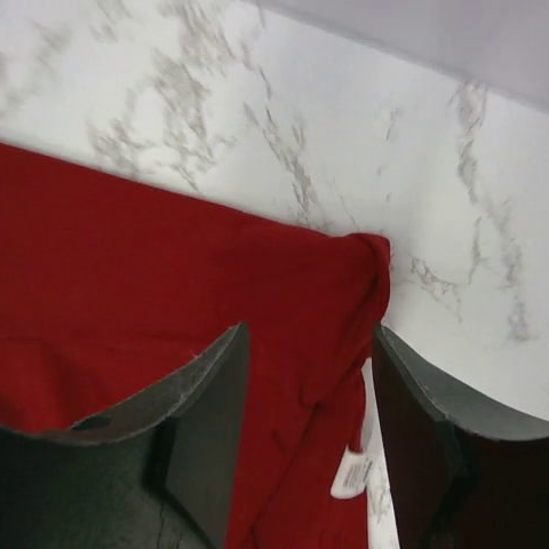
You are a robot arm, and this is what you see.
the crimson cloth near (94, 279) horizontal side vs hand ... Left.
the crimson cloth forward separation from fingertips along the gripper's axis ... 7.0 cm.
